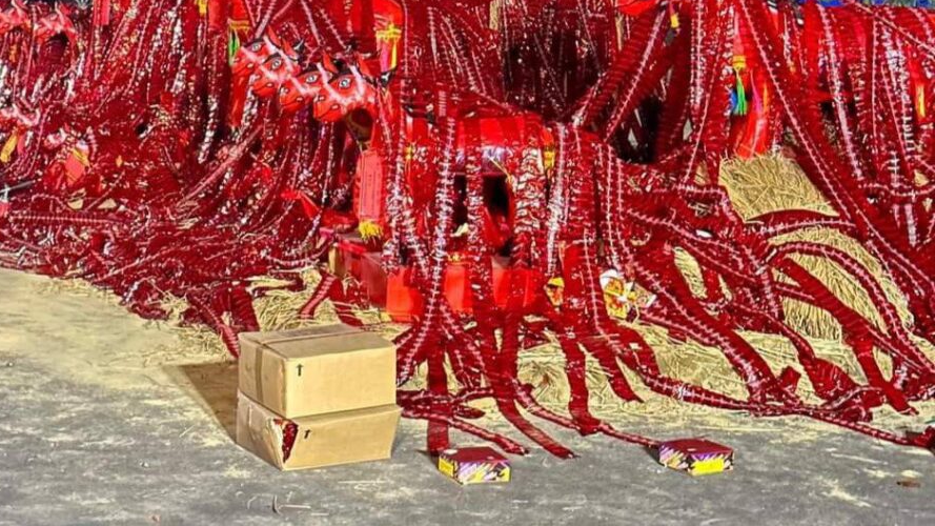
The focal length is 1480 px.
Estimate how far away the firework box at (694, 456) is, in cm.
460.2
